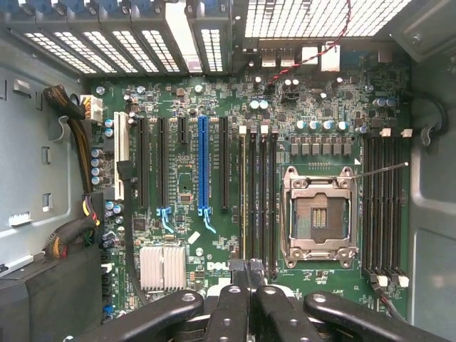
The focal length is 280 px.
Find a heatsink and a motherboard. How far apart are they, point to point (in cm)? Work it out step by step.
Heatsink: pixel (162, 263), depth ≈ 27.8 cm
Motherboard: pixel (251, 163), depth ≈ 28.0 cm
Offset in the image plane ≈ 13.3 cm
Depth offset = 28.0 − 27.8 = 0.2 cm
Straight-line distance = √(offset in the image plane² + depth offset²) = √(13.3² + 0.2²) = 13.3 cm
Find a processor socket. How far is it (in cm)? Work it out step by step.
Pixel: (318, 204)
Edge pixels: (319, 176), (319, 259)
Span in pixels = 259 − 176 = 83 px
Physical span ≈ 8.3 cm
Depth = focal length × physical span / span in pixels = 280 × 8.3 / 83 = 28.0 cm
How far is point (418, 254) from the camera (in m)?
0.270
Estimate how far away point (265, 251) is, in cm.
28.1
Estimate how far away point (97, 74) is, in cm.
27.2
